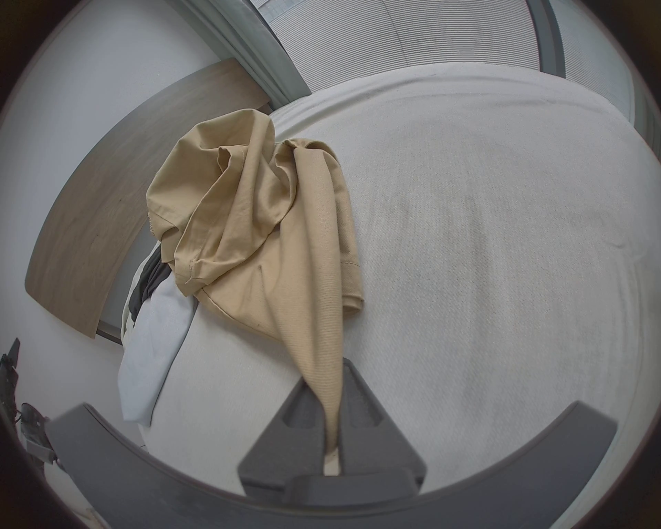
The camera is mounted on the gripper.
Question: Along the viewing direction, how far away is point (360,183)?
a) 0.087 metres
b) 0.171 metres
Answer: b

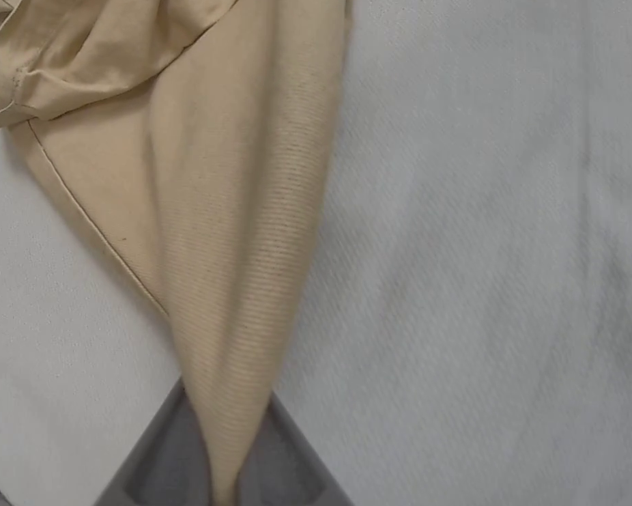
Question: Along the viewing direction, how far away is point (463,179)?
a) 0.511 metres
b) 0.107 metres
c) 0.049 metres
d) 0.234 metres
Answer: b

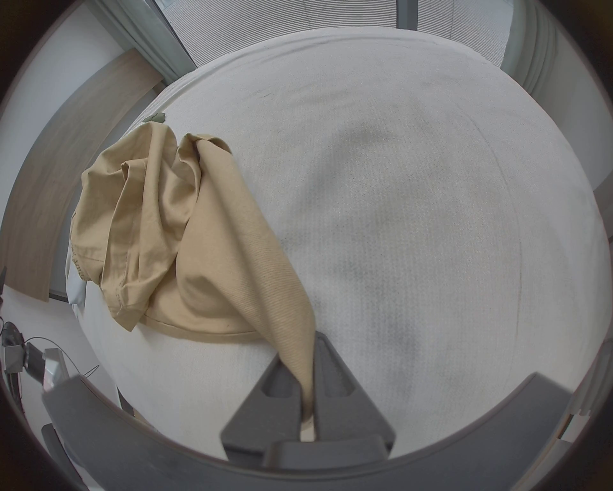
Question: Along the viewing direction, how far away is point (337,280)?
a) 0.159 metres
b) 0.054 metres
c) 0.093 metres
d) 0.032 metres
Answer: c

